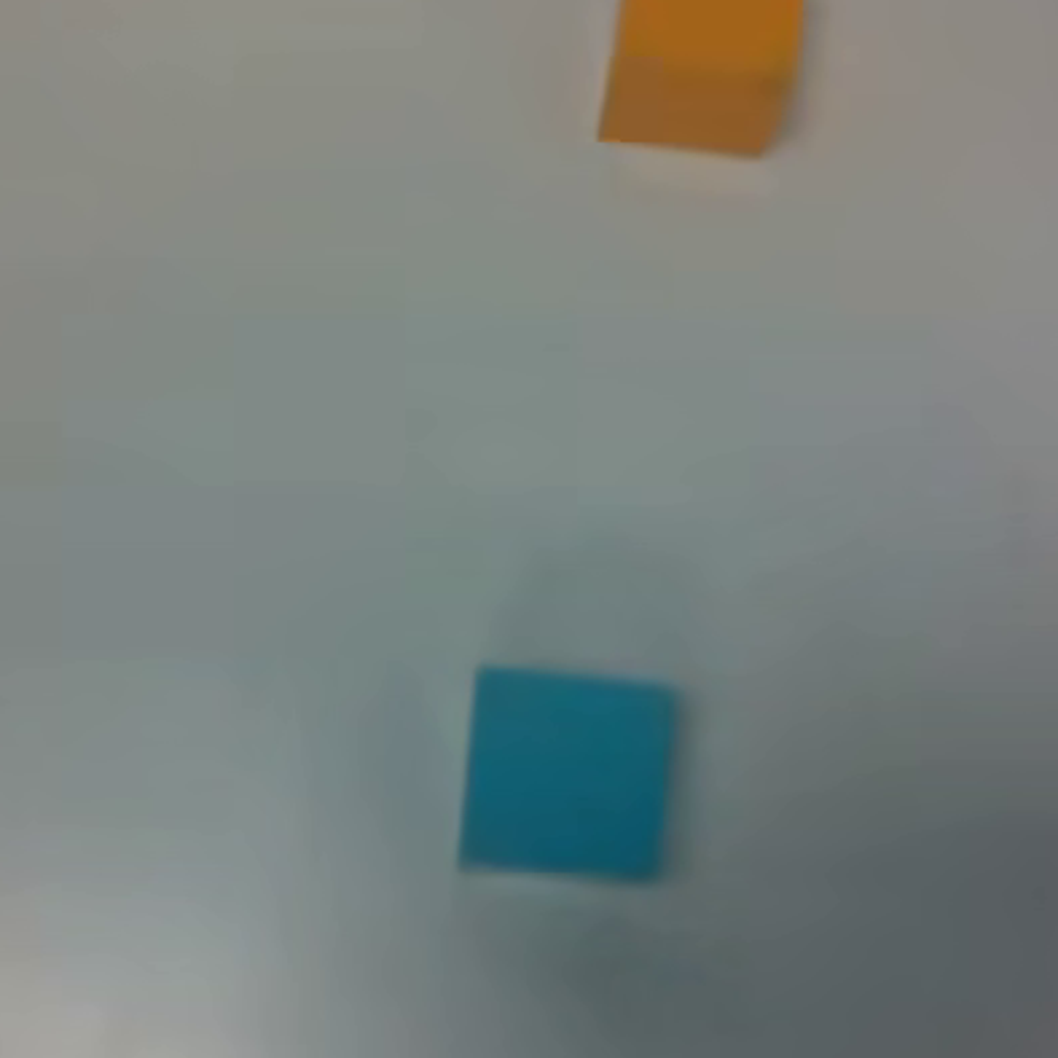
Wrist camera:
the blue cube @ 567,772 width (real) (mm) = 43
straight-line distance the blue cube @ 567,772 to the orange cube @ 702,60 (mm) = 167
